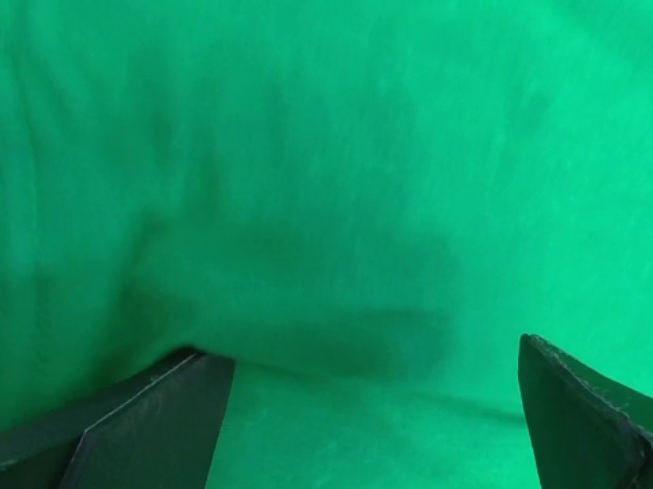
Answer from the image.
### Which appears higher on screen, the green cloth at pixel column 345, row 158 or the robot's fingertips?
The green cloth at pixel column 345, row 158

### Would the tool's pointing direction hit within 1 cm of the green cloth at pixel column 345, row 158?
No

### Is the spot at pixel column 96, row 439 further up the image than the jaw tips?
No

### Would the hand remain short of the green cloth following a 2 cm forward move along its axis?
Yes

